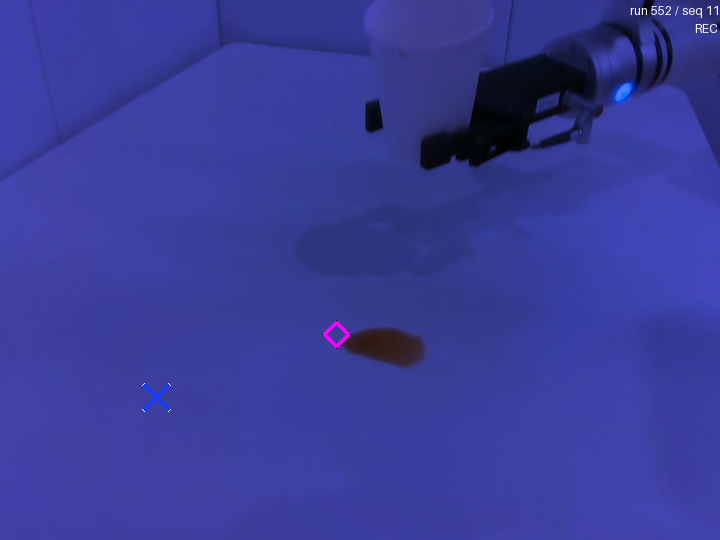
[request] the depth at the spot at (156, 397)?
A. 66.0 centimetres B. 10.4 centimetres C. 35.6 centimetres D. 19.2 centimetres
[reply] C. 35.6 centimetres
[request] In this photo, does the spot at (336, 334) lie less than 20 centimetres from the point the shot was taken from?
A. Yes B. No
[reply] B. No
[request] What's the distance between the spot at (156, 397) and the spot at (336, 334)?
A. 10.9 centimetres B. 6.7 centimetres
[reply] A. 10.9 centimetres
